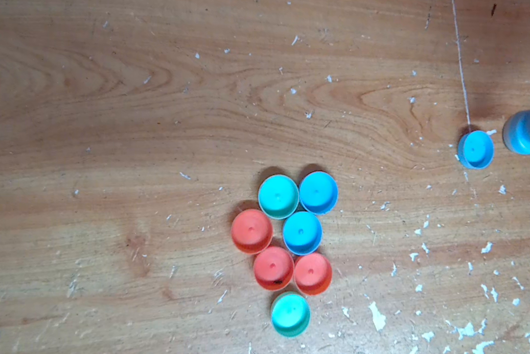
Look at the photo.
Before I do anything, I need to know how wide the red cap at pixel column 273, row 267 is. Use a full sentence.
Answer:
The red cap at pixel column 273, row 267 measures 1.0 in across.
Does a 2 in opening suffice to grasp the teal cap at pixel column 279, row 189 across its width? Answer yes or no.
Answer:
Yes
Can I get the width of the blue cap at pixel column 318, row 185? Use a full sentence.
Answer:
The real-world width of the blue cap at pixel column 318, row 185 is close to 1.0 in.
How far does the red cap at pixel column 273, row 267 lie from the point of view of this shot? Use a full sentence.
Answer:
The red cap at pixel column 273, row 267 has a depth from the camera of 8.4 in.
